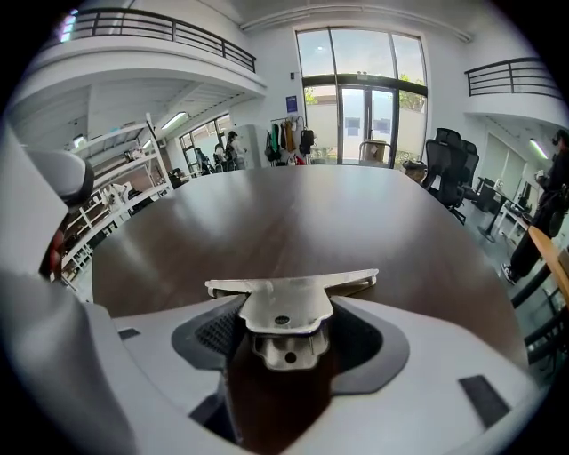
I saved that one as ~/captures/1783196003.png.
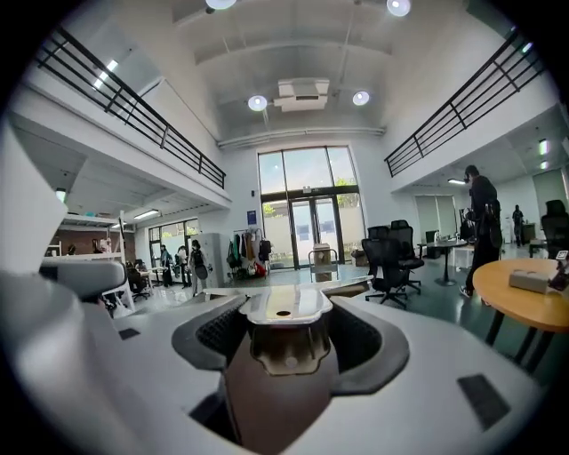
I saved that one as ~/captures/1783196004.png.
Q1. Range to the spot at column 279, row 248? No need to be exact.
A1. Maybe 434 cm.

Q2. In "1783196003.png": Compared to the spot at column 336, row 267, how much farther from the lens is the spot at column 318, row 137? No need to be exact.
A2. The spot at column 318, row 137 is 319 cm farther back.

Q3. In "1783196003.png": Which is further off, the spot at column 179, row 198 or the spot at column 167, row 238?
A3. It's the spot at column 179, row 198.

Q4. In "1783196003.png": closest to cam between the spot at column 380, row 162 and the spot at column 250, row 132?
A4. The nearer one is the spot at column 380, row 162.

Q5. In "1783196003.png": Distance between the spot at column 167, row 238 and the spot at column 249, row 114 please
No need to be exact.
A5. That's roughly 454 cm.

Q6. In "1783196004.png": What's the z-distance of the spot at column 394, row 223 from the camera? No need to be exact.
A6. 201 cm from the camera.

